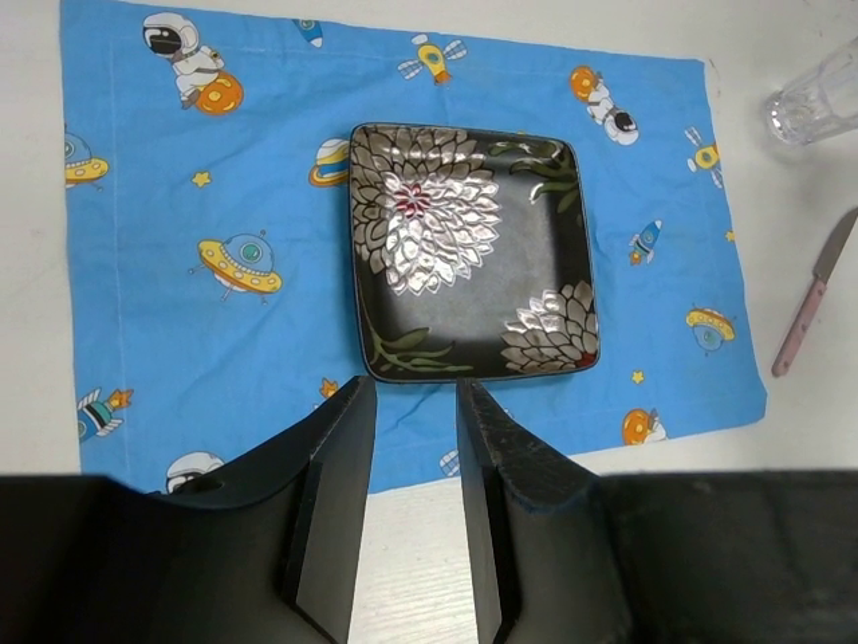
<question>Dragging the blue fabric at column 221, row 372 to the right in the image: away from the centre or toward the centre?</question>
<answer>Toward the centre.</answer>
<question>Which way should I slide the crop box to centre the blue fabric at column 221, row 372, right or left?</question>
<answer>Left.</answer>
